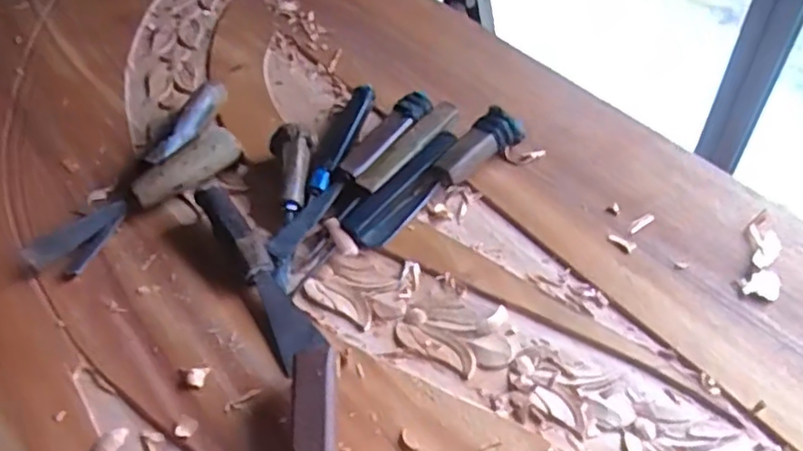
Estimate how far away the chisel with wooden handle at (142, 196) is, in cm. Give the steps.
Endpoints: (32, 270), (236, 138)
Real size ≈ 21.9 cm
Size in pixels = √((236 − 32)² + (270 − 138)²) = 243 px
Focal length ≈ 640 px
Depth = focal length × real size ÷ size in pixels = 640 × 21.9 ÷ 243 = 57.7 cm
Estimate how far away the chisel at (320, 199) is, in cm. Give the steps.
Endpoints: (371, 86), (274, 279)
Real size ≈ 20.1 cm
Size in pixels = √((371 − 274)² + (279 − 86)²) = 216 px
Depth = focal length × real size ÷ size in pixels = 640 × 20.1 ÷ 216 = 59.6 cm
